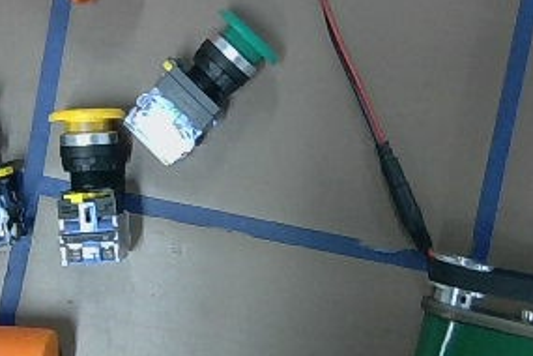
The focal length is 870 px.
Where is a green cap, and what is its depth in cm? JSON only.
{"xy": [238, 34], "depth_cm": 42.8}
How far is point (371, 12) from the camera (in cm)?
45.3
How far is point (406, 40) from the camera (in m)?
0.453
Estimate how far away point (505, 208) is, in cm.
45.6
